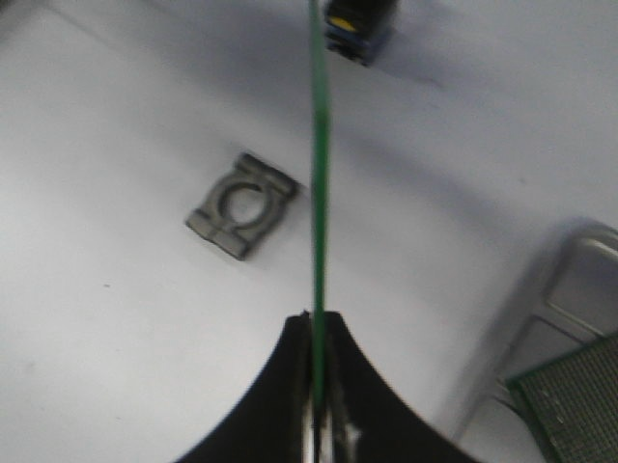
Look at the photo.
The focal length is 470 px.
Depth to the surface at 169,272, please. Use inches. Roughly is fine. The surface at 169,272 sits about 10 in away.
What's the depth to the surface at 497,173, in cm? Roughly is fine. 25 cm, roughly.
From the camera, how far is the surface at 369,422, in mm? Depth: 71 mm.
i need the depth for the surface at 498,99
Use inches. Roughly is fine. Somewhere near 10 in.
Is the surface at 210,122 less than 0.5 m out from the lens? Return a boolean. true
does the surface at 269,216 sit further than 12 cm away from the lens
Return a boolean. true
